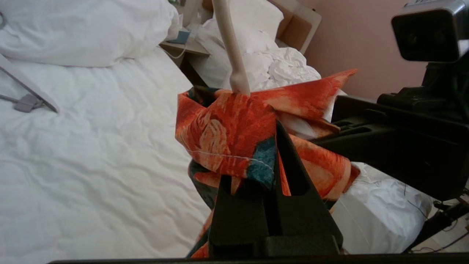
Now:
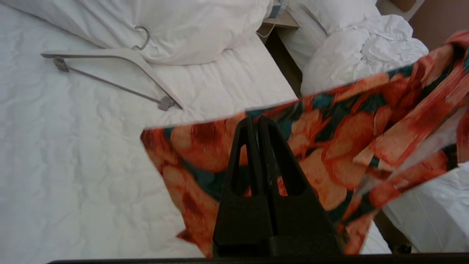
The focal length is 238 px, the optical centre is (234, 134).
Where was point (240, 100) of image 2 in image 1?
[142, 105]
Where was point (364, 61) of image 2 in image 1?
[271, 80]
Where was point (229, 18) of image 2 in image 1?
[126, 19]
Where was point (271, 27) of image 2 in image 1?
[181, 51]
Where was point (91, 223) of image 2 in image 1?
out of view
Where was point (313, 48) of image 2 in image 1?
[225, 71]
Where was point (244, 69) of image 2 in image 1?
[148, 77]
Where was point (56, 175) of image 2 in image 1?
out of view
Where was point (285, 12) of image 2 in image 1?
[195, 41]
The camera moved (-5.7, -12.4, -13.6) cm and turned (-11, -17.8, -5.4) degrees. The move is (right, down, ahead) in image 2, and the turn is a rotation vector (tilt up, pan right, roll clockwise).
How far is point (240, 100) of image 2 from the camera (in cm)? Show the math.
Same point in image 1: (142, 105)
Lens distortion: small
Corrected for the turn = (142, 105) rotated by (11, 17.8, 5.4) degrees = (223, 55)
Disparity in y = 55 - 100 = -45 px
Pixels from centre = 55 - 134 = -79 px
Depth = (focal length * move down - pixels from centre * move ahead) / disparity = (238 * (-12.4) - (-79) * (-13.6)) / (-45) = (-2951.2 - 1074.4) / (-45) = -4025.6 / (-45) = 89.5 cm
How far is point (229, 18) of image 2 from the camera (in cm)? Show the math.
Same point in image 1: (126, 19)
Lens distortion: small
Corrected for the turn = (126, 19) rotated by (11, 17.8, 5.4) degrees = (213, -38)
Disparity in y = -38 - 18 = -56 px
Pixels from centre = -38 - 134 = -172 px
Depth = (focal length * move down - pixels from centre * move ahead) / disparity = (238 * (-12.4) - (-172) * (-13.6)) / (-56) = (-2951.2 - 2339.2) / (-56) = -5290.4 / (-56) = 94.5 cm
